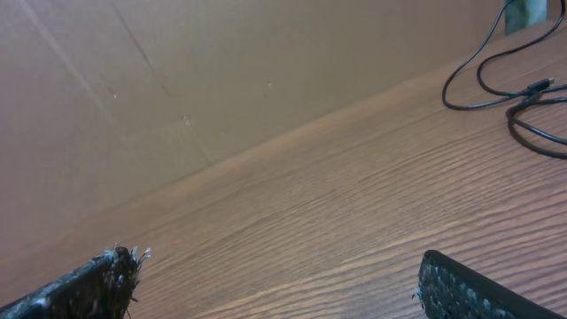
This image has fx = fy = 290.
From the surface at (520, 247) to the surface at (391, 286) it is 0.11 m.
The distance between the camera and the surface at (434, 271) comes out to 0.09 m.
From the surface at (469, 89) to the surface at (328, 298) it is 0.41 m.
